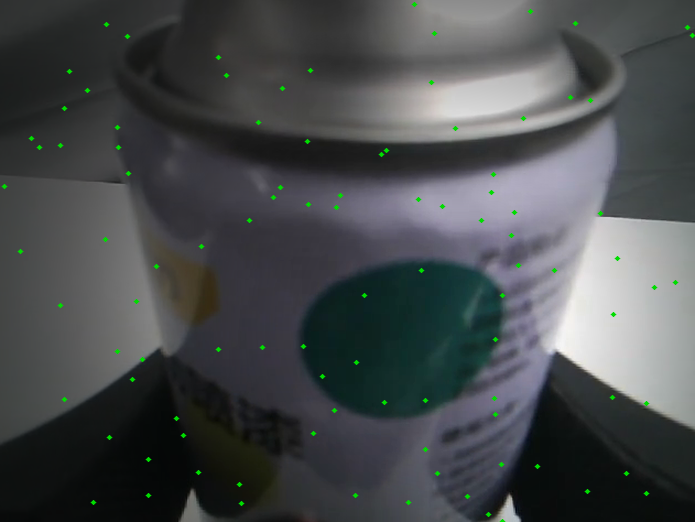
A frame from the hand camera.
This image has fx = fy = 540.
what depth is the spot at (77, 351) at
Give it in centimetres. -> 44.8 centimeters
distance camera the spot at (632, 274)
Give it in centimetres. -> 51.7 centimeters
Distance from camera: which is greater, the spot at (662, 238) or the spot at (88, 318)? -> the spot at (662, 238)
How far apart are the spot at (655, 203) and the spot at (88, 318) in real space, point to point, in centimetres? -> 82.2 centimeters
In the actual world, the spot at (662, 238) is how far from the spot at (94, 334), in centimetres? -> 54.5 centimeters
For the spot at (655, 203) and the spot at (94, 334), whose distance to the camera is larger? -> the spot at (655, 203)
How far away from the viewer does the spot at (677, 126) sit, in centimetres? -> 76.9 centimeters
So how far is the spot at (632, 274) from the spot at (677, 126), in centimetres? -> 38.0 centimeters
